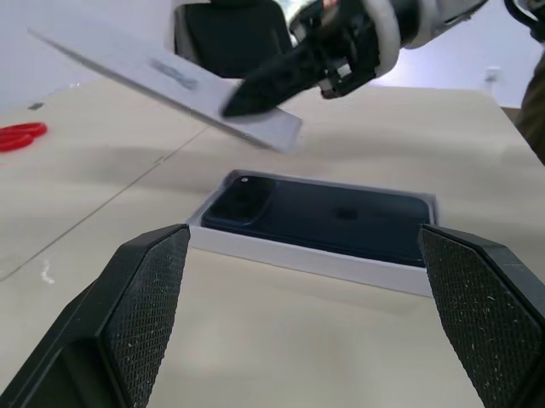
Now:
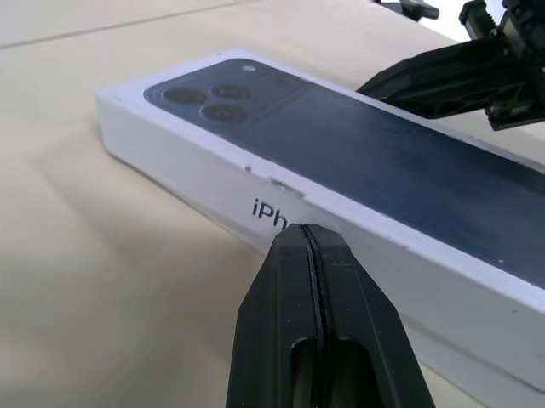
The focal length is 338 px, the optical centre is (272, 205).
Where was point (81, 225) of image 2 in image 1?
[192, 276]
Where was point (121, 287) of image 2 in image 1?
[226, 295]
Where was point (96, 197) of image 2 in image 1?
[192, 261]
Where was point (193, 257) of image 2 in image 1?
[256, 271]
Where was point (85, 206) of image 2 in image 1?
[189, 267]
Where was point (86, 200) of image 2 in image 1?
[188, 264]
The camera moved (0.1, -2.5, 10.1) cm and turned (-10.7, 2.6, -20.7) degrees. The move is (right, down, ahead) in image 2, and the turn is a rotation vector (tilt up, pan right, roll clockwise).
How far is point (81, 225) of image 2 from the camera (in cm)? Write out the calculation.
In image 1: (192, 276)
Lens distortion: small
Corrected for the turn = (192, 276) rotated by (10.7, -2.6, 20.7) degrees = (168, 178)
Disparity in x = 168 - 81 = 87 px
Pixels from centre = 168 - 272 = -104 px
Depth = (focal length * move right - pixels from centre * move ahead) / disparity = (338 * 0.1 - (-104) * 10.1) / 87 = (33.8 - (-1050.4)) / 87 = 1084.2 / 87 = 12.5 cm
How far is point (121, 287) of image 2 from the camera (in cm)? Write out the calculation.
In image 1: (226, 295)
Lens distortion: small
Corrected for the turn = (226, 295) rotated by (10.7, -2.6, 20.7) degrees = (195, 208)
Disparity in y = 208 - 287 = -79 px
Pixels from centre = 208 - 205 = 3 px
Depth = (focal length * move down - pixels from centre * move ahead) / disparity = (338 * (-2.5) - 3 * 10.1) / (-79) = (-845 - 30.3) / (-79) = -875.3 / (-79) = 11.1 cm
